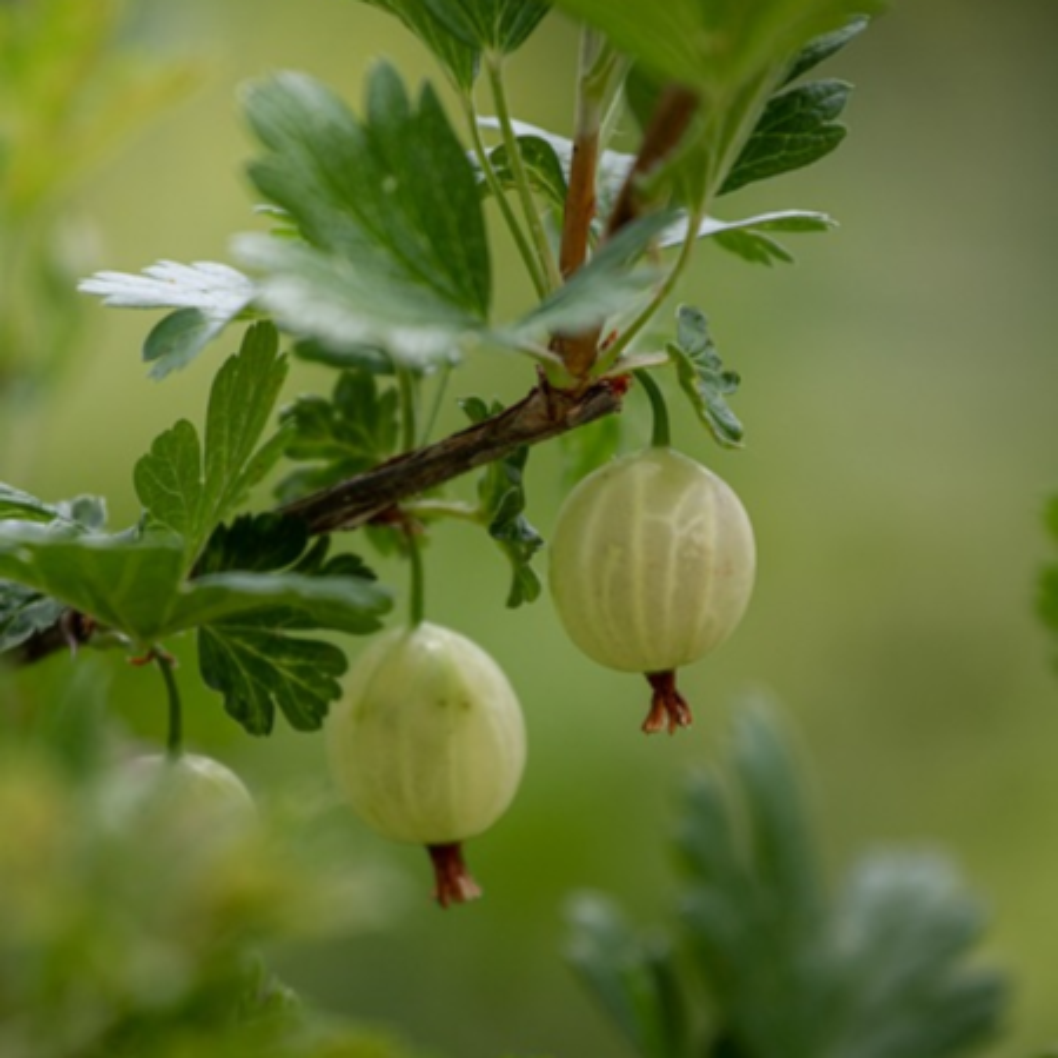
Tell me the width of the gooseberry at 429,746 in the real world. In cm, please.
1.7

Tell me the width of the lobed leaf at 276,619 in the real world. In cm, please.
1.7

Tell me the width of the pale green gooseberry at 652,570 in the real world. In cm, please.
1.7

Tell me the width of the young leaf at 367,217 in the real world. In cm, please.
2.3

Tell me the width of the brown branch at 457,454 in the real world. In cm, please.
0.3

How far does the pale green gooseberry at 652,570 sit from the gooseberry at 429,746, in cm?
2.6

